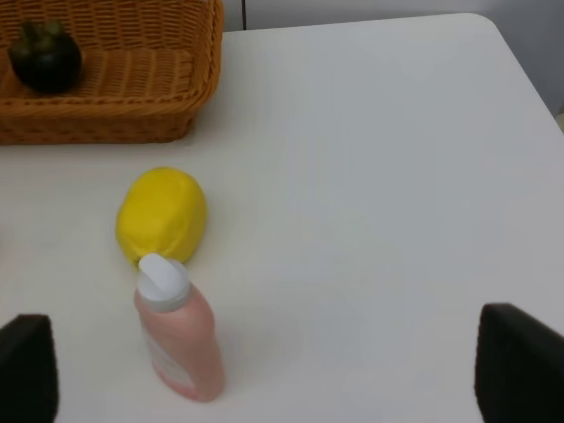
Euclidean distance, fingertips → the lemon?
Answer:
32.3 cm away.
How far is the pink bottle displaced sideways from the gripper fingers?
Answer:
My estimate is 3.7 cm to the left.
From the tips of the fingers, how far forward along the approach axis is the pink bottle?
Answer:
About 17.7 cm along the axis.
